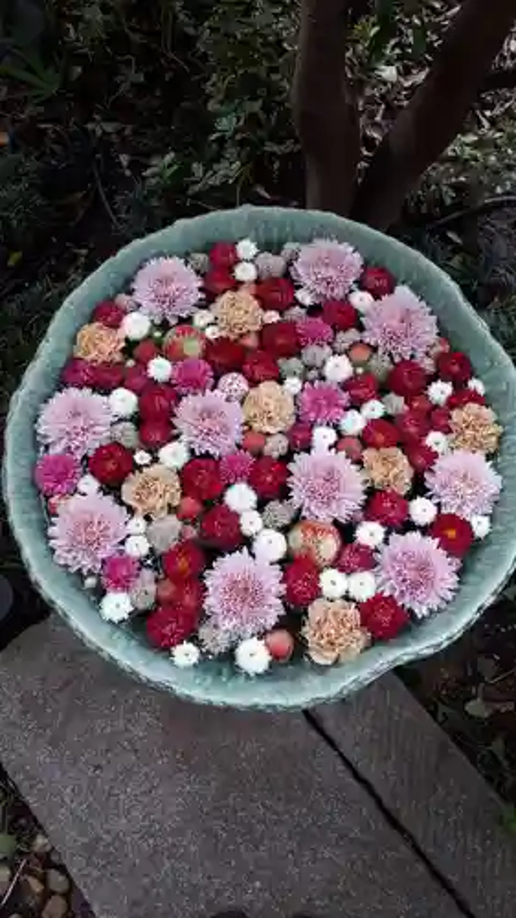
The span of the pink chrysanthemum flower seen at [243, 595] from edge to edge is 8 centimetres.
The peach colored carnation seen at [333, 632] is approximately 6 centimetres in width.
